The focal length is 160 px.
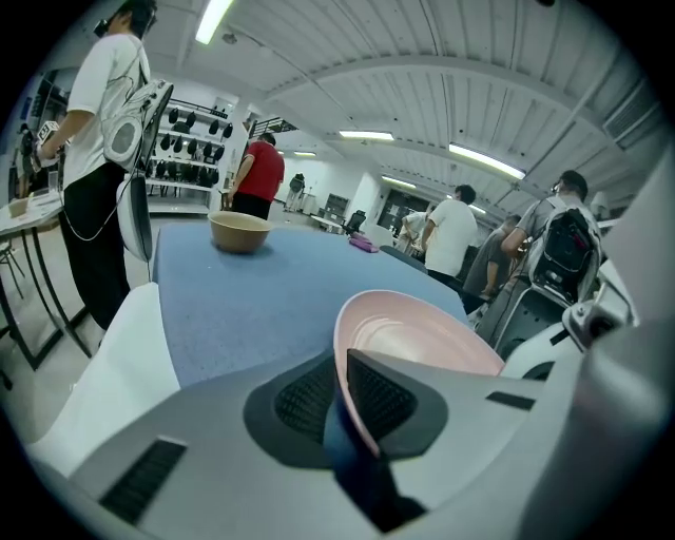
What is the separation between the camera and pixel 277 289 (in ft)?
0.650

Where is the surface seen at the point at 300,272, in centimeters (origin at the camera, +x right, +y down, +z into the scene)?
(-6.2, 0.5, 26.2)

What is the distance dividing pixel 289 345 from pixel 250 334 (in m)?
0.036

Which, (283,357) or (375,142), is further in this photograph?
(375,142)

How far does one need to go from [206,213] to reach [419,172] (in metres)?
5.223

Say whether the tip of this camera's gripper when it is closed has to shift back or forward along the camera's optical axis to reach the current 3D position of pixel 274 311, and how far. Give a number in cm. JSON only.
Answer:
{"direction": "forward", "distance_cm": 5.2}

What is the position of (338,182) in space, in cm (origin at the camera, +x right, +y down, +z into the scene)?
(2.6, -269.5, 455.7)

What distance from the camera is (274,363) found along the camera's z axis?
110 mm

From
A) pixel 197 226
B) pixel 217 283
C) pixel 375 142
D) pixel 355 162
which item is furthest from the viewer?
pixel 355 162

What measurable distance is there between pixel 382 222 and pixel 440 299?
16.097 ft

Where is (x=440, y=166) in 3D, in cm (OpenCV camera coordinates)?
(234.6, -236.9, 286.3)

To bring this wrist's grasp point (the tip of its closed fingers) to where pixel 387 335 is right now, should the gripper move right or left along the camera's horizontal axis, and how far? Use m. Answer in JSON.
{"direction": "right", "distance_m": 0.048}

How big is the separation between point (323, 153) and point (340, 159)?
2.196 feet

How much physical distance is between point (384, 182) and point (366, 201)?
2.977ft

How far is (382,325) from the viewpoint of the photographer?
0.580 feet

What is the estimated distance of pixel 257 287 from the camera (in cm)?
18.6

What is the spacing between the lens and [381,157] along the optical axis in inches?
150.11

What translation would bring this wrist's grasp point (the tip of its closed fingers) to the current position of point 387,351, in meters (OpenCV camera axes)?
(0.044, 0.032, 0.041)

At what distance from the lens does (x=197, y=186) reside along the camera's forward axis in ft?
7.095

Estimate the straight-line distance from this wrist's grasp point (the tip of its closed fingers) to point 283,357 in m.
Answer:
0.056

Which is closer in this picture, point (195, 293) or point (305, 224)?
point (195, 293)

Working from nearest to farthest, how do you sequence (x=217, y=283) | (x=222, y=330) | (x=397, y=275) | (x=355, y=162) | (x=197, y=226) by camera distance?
(x=222, y=330) → (x=217, y=283) → (x=197, y=226) → (x=397, y=275) → (x=355, y=162)

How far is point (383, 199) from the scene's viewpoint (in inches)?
190.20

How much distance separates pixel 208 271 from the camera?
0.561 feet

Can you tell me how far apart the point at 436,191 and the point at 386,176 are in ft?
5.098

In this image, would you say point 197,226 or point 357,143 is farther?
point 357,143

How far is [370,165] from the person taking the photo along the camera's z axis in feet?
13.842
